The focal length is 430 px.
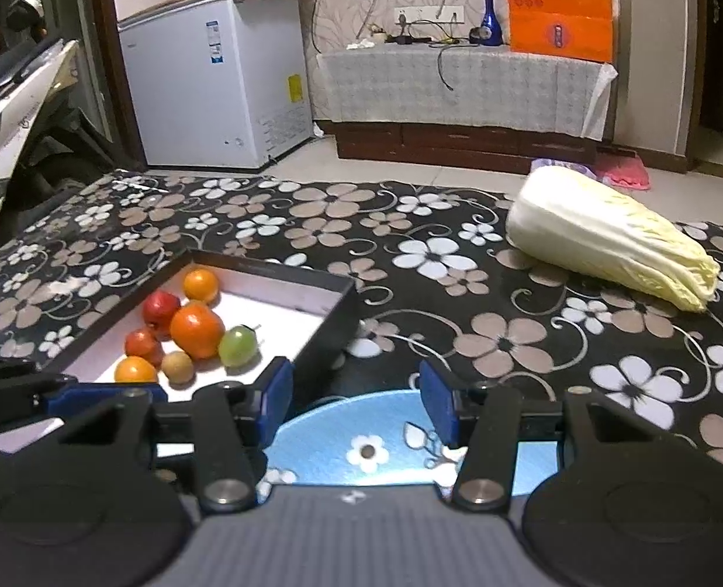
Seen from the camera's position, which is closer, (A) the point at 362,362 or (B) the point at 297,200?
(A) the point at 362,362

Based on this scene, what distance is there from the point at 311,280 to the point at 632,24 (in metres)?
1.96

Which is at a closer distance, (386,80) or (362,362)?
(362,362)

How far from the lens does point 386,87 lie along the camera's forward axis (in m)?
1.65

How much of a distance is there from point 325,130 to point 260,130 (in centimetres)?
53.1

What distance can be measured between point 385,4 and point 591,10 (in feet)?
3.43

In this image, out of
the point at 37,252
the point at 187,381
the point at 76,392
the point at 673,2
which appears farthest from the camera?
the point at 673,2

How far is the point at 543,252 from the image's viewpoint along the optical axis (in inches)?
14.07

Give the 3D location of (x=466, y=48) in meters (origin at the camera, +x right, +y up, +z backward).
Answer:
(0.426, 0.968, -1.500)

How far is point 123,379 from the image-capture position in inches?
10.29

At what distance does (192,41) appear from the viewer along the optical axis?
1.59 meters

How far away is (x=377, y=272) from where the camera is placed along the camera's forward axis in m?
0.39

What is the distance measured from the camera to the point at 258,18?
63.21 inches

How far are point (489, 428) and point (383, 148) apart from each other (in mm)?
1890

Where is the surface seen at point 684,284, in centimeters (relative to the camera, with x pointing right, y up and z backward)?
(26.7, 0.2, -28.7)

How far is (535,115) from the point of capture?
147.8 cm

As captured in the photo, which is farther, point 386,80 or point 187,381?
point 386,80

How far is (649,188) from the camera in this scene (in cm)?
150.5

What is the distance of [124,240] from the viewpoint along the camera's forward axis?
49.6cm

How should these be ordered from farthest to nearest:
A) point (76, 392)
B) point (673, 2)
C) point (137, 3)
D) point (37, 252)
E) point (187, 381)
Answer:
point (137, 3), point (673, 2), point (37, 252), point (187, 381), point (76, 392)

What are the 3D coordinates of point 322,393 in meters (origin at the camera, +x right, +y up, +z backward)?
(-0.025, -0.066, -0.282)

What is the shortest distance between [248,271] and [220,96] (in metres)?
1.71

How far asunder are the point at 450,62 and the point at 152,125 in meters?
1.54
